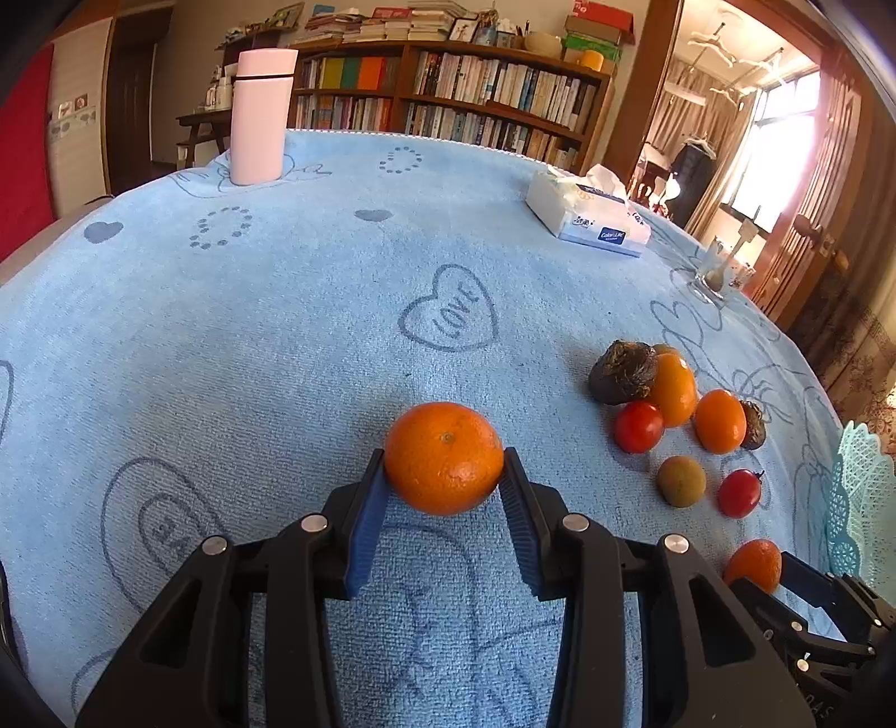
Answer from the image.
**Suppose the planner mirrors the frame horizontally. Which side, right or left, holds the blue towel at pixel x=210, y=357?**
Right.

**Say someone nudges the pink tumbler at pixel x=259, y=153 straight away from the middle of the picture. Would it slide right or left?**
Left.

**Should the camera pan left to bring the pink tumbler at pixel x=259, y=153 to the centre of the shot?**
Yes.

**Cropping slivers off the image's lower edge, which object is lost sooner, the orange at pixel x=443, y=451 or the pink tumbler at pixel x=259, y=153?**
The orange.

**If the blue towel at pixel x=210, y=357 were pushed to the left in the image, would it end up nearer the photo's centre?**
No.

